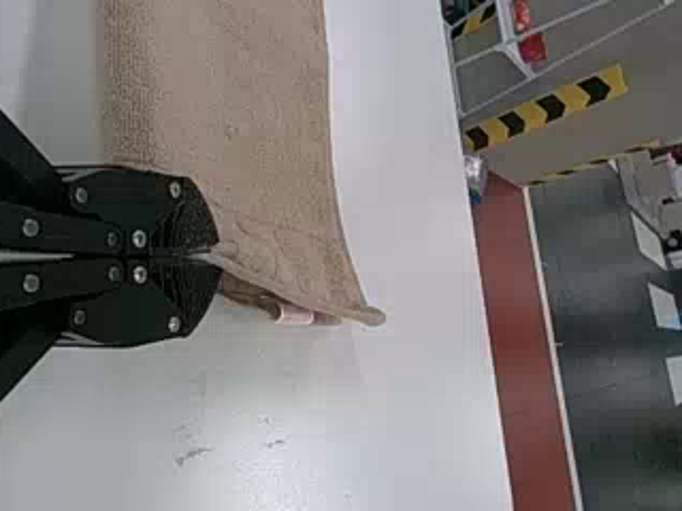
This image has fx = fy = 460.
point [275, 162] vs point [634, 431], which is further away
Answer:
Point [634, 431].
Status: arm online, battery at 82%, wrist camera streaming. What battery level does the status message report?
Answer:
82%
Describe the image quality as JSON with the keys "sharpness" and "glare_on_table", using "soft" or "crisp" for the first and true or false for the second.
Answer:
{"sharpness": "soft", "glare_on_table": true}
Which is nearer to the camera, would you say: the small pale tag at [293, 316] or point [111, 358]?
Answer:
Point [111, 358].
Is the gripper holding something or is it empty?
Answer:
Holding something
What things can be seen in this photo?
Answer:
A black gripper, a brown towel with a small pale tag, a white table, yellow and black striped markings, a metal frame and a grey floor with a red strip.
